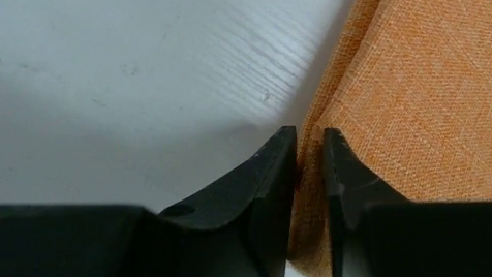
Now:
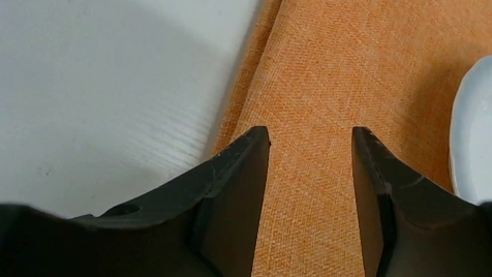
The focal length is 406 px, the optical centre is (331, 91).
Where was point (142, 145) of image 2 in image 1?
[239, 54]
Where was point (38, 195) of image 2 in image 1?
[121, 97]
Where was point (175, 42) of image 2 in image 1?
out of view
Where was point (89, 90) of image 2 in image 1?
out of view
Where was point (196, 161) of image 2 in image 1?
[299, 84]
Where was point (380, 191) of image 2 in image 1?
on the gripper
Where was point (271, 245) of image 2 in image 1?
hidden
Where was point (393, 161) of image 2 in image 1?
on the gripper
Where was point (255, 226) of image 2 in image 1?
on the gripper
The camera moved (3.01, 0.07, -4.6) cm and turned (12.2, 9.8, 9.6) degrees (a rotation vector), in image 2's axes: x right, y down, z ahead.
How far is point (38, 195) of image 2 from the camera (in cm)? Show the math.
In image 1: (121, 97)
Lens distortion: small
With the camera's turn undone = (121, 97) rotated by (-12.2, -9.8, -9.6) degrees = (25, 238)
Disparity in y = 238 − 195 = 43 px
Pixels from centre = 238 − 91 = 147 px
Depth = (focal length × move down − pixels from centre × move ahead) / disparity = (406 × 0.07 − 147 × (-4.6)) / 43 = (28.42 − (-676.2)) / 43 = 704.62 / 43 = 16.4 cm
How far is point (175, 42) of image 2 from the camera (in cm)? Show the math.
In image 1: out of view, so can't triangulate
Estimated depth ≈ 21.6 cm
